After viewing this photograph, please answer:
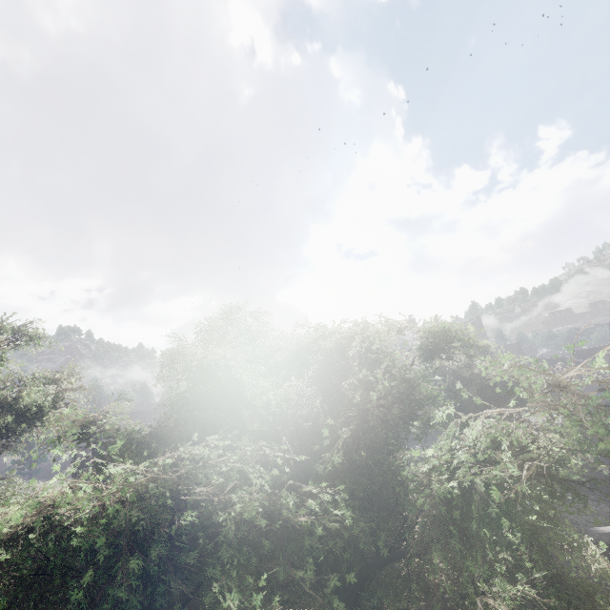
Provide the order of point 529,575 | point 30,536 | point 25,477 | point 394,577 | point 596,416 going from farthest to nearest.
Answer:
point 25,477 → point 394,577 → point 529,575 → point 30,536 → point 596,416

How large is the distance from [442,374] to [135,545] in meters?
17.0

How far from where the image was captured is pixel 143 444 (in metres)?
4.00

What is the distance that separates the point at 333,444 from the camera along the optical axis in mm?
4715

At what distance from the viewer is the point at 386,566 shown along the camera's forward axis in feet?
12.8

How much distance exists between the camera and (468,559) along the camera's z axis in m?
1.79

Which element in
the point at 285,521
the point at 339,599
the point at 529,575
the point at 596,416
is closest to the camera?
the point at 596,416

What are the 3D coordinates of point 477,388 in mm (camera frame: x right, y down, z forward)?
(7989, 3873, 14164)

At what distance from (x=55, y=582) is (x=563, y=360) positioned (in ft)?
128

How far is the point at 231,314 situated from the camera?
959cm

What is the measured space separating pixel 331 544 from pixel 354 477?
3.77 feet

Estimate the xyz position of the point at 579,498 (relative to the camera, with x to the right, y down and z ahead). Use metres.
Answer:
(1.71, 1.21, 1.90)

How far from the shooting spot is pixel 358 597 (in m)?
3.81

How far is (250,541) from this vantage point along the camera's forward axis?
2398mm

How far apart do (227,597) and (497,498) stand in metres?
1.60

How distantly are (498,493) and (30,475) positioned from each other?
3613 centimetres

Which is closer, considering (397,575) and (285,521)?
(285,521)

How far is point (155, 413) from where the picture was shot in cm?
5250

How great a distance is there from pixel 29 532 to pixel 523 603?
16.8ft

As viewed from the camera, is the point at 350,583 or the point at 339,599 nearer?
the point at 339,599

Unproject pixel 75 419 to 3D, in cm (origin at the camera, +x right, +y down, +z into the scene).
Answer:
(-285, 143, 379)

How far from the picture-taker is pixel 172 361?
4.46m
